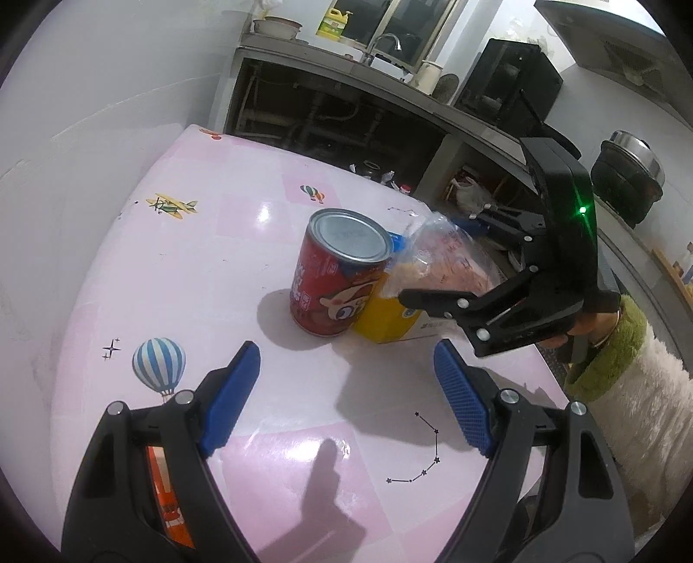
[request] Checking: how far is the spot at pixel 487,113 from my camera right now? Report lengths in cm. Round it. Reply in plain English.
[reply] The spot at pixel 487,113 sits 111 centimetres from the camera.
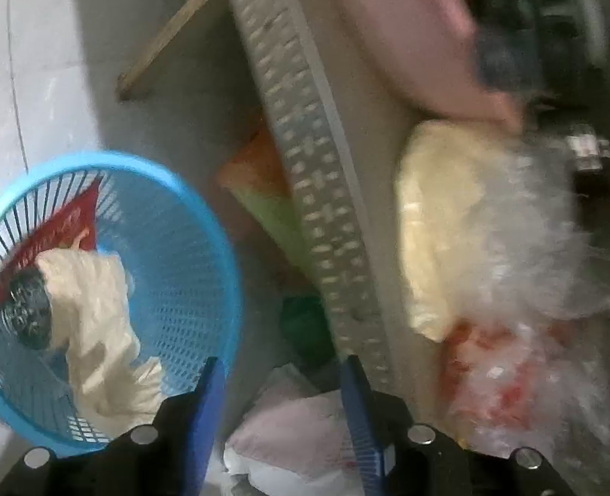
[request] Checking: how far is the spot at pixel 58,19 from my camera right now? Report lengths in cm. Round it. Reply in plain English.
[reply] The spot at pixel 58,19 sits 40 centimetres from the camera.
